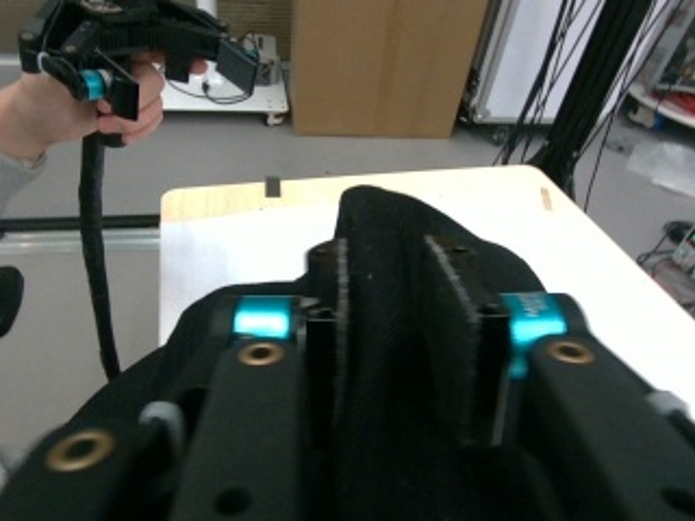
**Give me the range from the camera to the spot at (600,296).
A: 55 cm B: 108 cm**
A

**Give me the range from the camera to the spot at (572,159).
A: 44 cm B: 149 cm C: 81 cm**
B

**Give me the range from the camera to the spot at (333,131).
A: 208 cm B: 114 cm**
A

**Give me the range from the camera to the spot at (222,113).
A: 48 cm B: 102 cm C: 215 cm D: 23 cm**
C

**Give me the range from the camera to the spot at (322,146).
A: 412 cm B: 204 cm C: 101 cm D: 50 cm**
B

